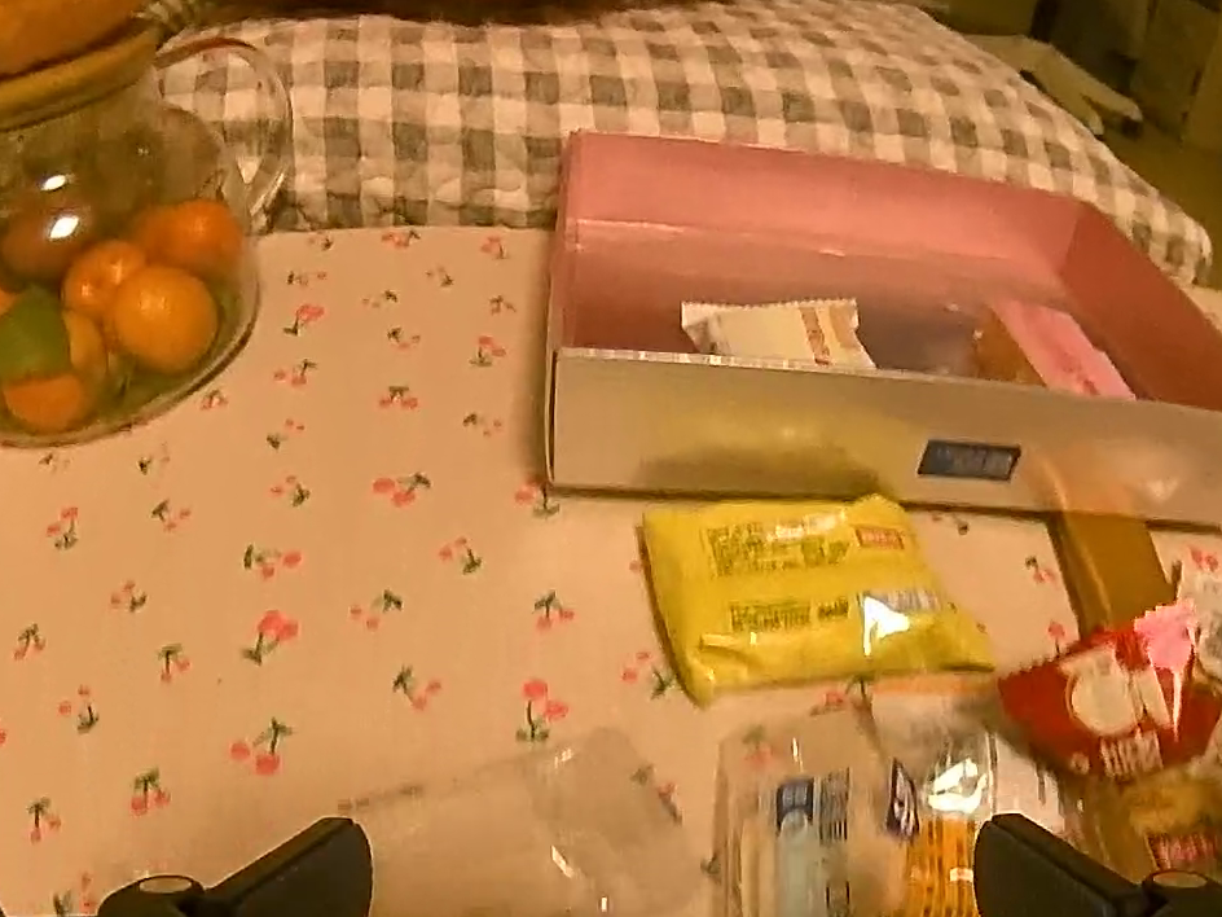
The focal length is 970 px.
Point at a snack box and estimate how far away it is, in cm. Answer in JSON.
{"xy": [662, 219], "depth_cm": 41.4}
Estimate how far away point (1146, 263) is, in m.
0.37
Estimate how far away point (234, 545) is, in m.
0.26
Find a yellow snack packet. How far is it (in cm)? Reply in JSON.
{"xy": [769, 593], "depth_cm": 24.5}
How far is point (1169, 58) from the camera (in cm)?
189.0
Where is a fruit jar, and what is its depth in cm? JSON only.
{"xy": [86, 284], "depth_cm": 27.7}
